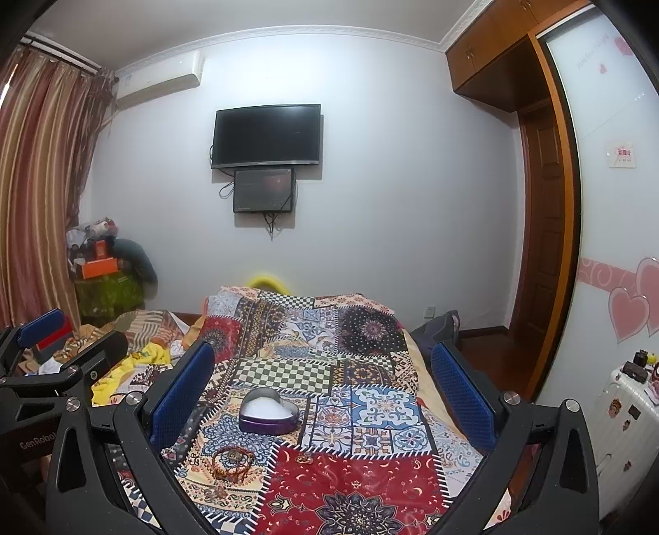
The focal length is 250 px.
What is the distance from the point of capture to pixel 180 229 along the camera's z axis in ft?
5.365

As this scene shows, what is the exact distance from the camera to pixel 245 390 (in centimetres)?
45.5

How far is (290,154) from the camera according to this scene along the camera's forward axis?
1.494m

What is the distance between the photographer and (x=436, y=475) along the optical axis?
0.250 m

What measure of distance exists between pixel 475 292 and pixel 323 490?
2.033 m

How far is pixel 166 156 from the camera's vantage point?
1.512 m

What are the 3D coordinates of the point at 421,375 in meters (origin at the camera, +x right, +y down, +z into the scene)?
(0.313, 0.324, 0.705)

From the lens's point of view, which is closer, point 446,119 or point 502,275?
point 446,119

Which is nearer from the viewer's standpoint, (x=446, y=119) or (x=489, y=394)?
(x=489, y=394)

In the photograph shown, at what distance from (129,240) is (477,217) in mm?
2644

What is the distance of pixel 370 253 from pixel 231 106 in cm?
146.4

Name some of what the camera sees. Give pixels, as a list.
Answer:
- small ring (304, 457)
- white suitcase (618, 416)

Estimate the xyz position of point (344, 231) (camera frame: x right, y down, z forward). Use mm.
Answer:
(155, -268, 1683)

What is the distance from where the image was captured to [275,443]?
31.3 centimetres

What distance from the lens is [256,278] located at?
173.7 centimetres

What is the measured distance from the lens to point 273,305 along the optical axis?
102.4 cm

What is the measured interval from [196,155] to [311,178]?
0.864 meters

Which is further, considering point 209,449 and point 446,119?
point 446,119
